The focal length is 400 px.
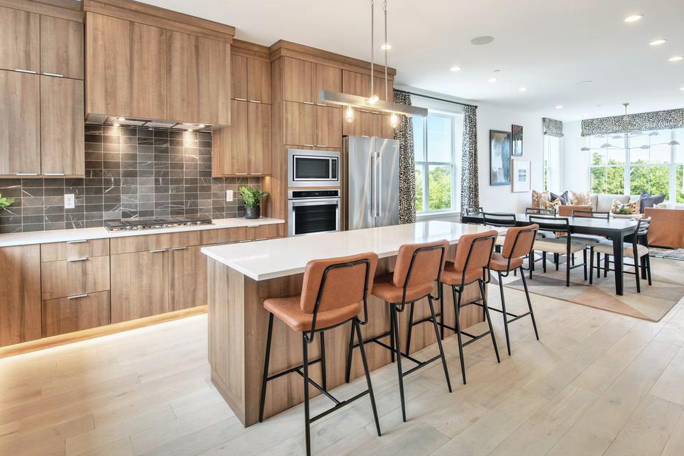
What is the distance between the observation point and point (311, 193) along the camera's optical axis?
4.54 m

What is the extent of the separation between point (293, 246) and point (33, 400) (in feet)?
5.81

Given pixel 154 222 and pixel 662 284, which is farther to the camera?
pixel 662 284

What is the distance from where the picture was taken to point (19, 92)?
10.1 feet

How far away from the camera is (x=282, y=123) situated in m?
4.29

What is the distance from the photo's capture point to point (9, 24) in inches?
118

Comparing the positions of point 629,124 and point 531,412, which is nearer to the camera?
point 531,412

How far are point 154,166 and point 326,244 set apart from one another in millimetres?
2398

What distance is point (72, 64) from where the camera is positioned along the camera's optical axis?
10.7ft

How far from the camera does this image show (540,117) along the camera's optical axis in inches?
371

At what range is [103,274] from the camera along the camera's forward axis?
330 centimetres

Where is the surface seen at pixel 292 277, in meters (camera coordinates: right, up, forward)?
(-0.28, -0.28, 2.28)

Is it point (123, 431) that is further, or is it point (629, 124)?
point (629, 124)

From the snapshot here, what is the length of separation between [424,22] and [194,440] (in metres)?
3.73

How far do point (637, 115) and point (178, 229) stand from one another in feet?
33.5

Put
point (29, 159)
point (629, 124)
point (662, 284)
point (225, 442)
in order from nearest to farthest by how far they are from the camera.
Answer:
point (225, 442)
point (29, 159)
point (662, 284)
point (629, 124)

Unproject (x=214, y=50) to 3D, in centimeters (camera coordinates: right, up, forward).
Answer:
(-123, 172, 382)

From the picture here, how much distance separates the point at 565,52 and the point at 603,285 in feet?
9.25

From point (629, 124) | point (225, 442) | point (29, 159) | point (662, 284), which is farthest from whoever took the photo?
point (629, 124)

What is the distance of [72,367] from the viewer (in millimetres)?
2817

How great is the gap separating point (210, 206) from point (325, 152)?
1435mm

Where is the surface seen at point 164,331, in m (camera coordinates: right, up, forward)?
(-1.53, -0.89, 3.46)

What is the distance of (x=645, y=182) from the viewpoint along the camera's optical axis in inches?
370
